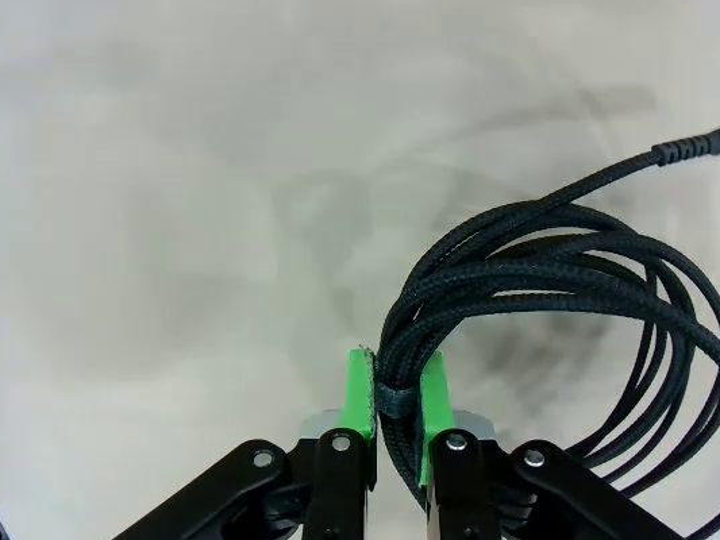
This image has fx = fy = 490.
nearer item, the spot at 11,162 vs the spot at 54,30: The spot at 54,30
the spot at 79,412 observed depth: 23.8 cm
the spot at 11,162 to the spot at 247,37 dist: 13.0 cm
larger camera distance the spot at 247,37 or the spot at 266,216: The spot at 266,216
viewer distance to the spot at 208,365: 21.2 cm
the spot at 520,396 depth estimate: 20.1 cm
